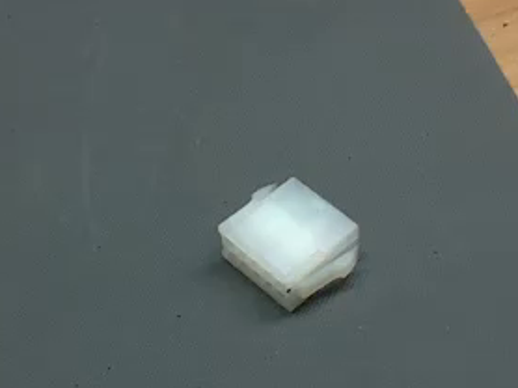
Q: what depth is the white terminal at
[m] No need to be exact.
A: 0.26 metres
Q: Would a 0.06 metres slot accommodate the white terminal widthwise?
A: yes
